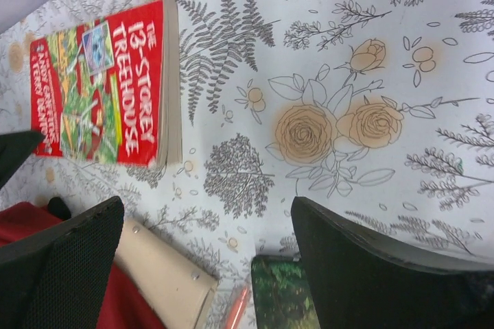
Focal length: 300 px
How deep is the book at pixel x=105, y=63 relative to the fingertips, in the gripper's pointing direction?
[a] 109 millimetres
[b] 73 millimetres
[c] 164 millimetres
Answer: [c]
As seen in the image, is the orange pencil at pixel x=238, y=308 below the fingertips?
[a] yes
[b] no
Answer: [a]
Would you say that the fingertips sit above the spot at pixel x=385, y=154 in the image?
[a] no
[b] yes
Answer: [a]
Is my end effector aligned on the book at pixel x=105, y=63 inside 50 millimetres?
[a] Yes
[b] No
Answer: [b]
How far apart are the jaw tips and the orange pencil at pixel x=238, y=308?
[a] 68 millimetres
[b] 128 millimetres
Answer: [b]
